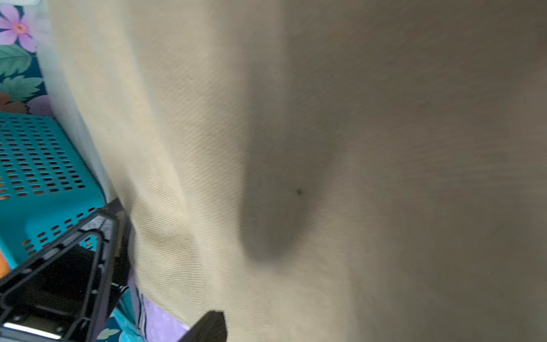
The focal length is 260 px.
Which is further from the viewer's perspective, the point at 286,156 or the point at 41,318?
the point at 41,318

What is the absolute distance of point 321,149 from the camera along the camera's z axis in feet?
0.278

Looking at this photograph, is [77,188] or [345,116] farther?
[77,188]

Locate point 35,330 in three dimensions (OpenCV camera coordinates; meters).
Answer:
(-0.150, 0.096, 0.182)

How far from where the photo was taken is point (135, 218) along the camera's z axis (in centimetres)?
20.8

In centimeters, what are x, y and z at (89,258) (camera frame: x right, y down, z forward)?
(-14.5, 6.6, 22.5)

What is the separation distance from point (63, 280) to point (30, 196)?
0.741 ft

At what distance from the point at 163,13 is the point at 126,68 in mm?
41

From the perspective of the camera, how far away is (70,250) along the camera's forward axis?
0.222 metres

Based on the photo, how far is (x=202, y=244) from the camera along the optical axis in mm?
142

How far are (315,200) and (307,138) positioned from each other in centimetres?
2.1

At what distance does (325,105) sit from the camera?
8.0cm

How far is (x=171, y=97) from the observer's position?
0.117 m

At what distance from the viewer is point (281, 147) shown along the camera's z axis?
0.095 m

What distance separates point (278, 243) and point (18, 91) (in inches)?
23.63

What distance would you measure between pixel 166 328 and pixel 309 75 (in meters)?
0.322

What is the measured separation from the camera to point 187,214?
0.150 m

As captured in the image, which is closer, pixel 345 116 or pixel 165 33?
pixel 345 116

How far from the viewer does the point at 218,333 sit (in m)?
0.093

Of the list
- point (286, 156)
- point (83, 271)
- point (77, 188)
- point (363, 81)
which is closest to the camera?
point (363, 81)

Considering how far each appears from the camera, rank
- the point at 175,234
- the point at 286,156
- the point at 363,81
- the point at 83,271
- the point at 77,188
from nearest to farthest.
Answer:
the point at 363,81, the point at 286,156, the point at 175,234, the point at 83,271, the point at 77,188

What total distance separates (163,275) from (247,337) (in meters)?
0.090

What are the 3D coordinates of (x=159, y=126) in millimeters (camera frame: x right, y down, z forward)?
(-53, -19, 130)
